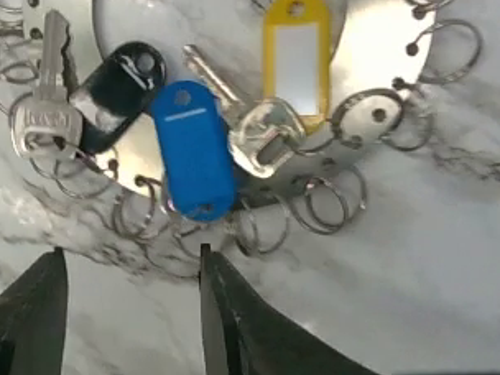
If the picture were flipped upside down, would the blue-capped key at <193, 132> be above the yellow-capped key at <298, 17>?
Yes
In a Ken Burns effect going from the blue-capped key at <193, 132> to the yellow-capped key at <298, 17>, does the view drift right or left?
Right
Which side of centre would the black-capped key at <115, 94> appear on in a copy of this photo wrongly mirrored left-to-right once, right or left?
Right
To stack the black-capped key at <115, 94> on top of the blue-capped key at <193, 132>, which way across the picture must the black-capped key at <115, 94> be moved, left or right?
Right
